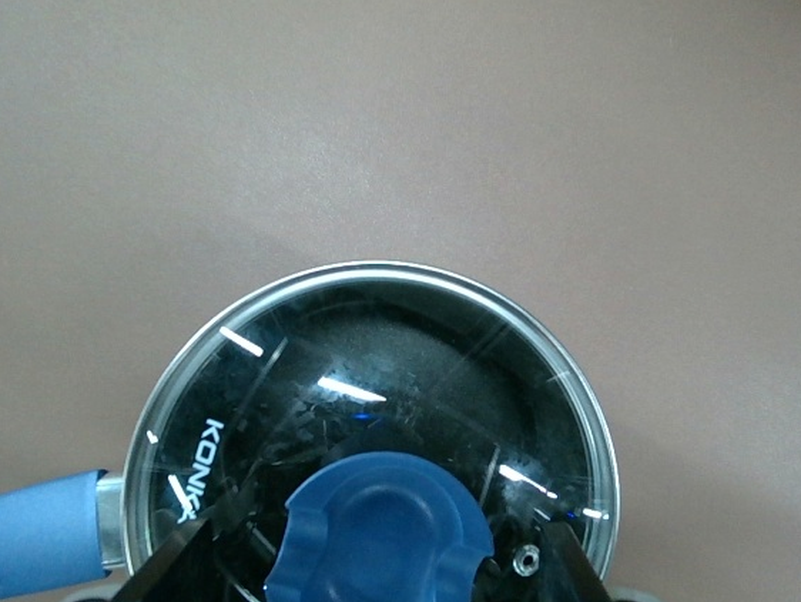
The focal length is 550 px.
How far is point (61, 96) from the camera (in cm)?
26.3
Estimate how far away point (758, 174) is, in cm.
29.1
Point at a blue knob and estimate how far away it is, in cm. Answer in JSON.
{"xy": [388, 538], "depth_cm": 15.3}
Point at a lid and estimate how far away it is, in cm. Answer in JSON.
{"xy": [344, 360], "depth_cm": 19.7}
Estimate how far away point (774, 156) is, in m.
0.29
